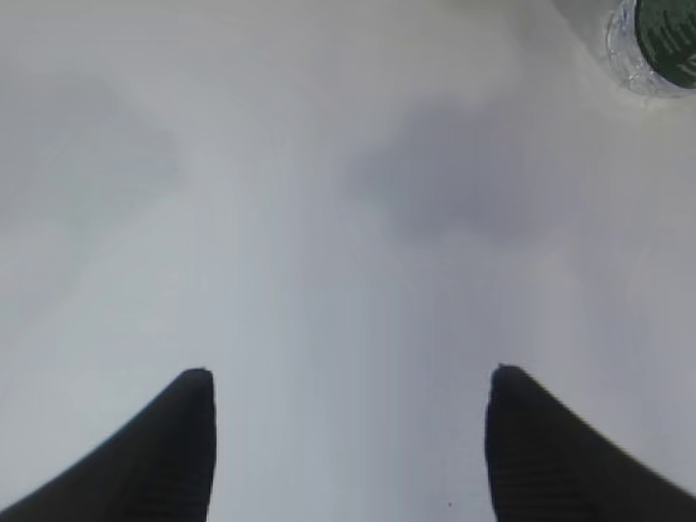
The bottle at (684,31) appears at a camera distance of 25.1 cm.
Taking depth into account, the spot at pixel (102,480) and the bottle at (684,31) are 26.8 cm apart.
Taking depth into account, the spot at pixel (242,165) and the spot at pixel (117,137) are 5.7 cm apart.
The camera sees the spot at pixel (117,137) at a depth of 27.7 cm.
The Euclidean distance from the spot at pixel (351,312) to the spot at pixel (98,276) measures 11.6 cm.
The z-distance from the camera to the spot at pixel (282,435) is 28.8 cm.
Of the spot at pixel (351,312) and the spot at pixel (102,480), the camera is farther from the spot at pixel (351,312).
